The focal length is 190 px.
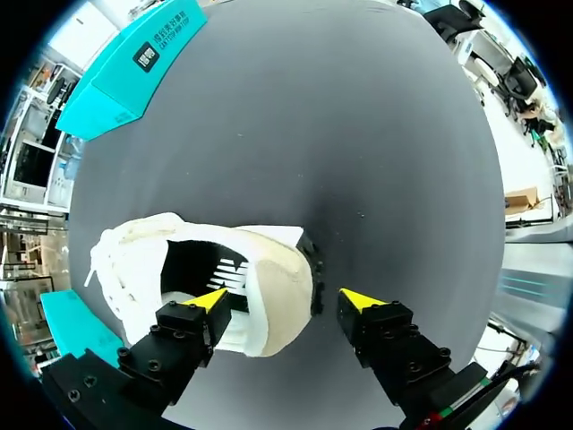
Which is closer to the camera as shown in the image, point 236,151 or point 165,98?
point 236,151

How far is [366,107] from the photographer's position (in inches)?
7.50

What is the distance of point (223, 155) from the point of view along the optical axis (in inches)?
8.05

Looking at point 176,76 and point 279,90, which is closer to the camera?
point 279,90

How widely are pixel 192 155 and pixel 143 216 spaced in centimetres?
11.2

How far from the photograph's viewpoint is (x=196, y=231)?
4.48 inches

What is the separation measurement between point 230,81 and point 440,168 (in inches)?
12.33

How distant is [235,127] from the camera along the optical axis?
0.206 metres

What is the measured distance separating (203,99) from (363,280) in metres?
0.314

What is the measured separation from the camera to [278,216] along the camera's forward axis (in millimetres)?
191

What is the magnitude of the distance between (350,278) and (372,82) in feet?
0.843

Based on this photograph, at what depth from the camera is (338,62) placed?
0.201 meters

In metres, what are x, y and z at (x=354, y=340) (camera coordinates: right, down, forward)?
(0.033, 0.057, 0.072)

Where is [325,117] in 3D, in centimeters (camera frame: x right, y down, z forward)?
(4.7, -11.9, 19.5)

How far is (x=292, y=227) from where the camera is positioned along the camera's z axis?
0.184 meters

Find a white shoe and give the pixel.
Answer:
(144, 260)

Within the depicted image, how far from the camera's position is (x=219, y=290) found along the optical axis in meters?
0.100

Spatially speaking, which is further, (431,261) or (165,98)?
(165,98)
